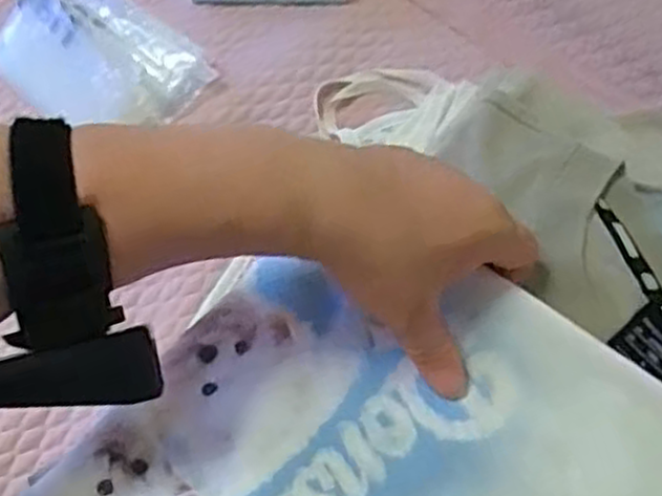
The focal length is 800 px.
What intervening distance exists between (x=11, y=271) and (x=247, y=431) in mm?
143

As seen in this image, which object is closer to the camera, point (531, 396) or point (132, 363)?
point (132, 363)

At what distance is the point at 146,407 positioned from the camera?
1.226 feet

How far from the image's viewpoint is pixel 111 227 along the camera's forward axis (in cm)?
27.7

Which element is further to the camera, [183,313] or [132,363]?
[183,313]

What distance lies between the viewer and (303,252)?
0.321 m

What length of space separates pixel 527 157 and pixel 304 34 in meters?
0.283

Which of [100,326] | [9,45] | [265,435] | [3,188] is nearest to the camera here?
[3,188]

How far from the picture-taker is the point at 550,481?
14.45 inches

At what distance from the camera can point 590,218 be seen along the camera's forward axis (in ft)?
1.393

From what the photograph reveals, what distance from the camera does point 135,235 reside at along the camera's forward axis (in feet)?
0.927

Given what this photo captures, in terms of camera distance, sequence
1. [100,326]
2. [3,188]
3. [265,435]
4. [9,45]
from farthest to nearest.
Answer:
[9,45], [265,435], [100,326], [3,188]

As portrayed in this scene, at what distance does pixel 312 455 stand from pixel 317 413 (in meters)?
0.019

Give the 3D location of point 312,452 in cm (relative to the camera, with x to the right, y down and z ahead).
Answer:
(-0.9, 9.3, 36.1)

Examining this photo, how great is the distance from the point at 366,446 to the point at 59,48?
42.3 cm

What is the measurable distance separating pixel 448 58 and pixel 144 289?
0.386 meters

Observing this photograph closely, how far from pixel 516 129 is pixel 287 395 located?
7.86 inches

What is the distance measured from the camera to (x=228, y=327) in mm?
389

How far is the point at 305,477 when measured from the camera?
0.356m

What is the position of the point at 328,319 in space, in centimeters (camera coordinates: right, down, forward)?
(-0.2, 3.5, 39.1)

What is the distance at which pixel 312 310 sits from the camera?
0.391 metres

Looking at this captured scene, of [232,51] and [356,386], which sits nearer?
[356,386]

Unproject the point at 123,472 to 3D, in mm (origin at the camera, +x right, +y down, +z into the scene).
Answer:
(-96, 104, 359)
